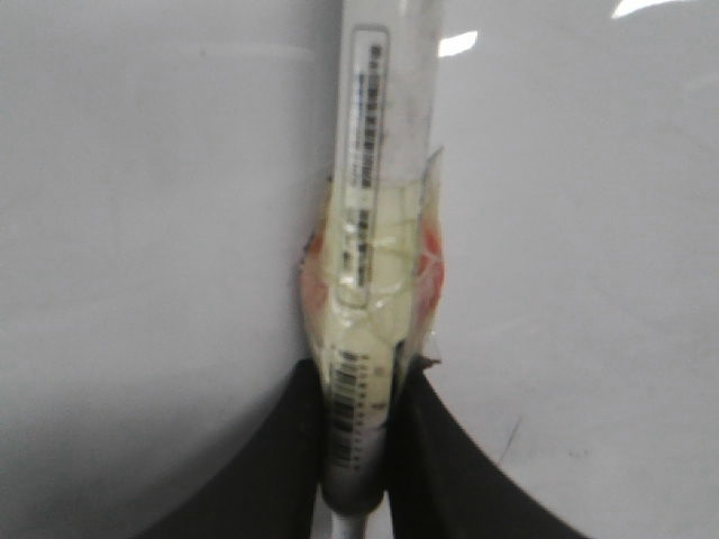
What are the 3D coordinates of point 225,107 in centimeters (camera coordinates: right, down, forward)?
(-2.5, -2.6, 10.2)

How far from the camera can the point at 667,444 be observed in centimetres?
14.7

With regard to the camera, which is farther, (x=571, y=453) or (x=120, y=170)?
(x=571, y=453)

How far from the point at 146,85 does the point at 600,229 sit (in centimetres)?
9.8

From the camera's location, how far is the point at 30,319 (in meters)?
0.107

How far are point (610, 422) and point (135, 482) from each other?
114 millimetres

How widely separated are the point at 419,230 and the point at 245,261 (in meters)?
0.040

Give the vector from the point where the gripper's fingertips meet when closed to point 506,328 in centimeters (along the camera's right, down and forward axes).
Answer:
(3.4, -1.4, 1.1)

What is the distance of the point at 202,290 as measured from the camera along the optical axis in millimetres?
111

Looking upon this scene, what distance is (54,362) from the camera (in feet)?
0.363

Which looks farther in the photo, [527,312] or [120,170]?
[527,312]

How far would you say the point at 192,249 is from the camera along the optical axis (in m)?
0.109

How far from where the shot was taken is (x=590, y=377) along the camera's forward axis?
0.136 m

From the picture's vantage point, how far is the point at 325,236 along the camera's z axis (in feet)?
0.299

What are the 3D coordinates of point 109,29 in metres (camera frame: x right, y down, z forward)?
(-0.043, -0.037, 0.095)

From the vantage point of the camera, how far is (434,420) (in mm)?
90

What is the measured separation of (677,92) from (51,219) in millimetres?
127

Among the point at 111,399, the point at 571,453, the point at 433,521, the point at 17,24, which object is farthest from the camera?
the point at 571,453

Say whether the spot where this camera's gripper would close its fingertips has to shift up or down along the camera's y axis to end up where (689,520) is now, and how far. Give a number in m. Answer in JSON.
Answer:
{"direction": "down", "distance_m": 0.045}

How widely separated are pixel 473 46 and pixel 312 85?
32 millimetres

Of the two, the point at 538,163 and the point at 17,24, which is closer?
the point at 17,24

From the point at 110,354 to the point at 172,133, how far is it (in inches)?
1.83

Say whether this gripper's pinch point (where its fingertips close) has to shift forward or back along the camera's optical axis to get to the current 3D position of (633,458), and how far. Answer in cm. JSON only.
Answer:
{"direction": "forward", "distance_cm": 3.0}

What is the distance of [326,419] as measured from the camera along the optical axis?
0.321 feet

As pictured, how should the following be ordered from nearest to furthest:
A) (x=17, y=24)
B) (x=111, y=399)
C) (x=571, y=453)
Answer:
(x=17, y=24) → (x=111, y=399) → (x=571, y=453)

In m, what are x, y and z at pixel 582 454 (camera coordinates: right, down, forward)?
(0.057, 0.053, 0.143)

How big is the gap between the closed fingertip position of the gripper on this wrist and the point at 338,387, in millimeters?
24
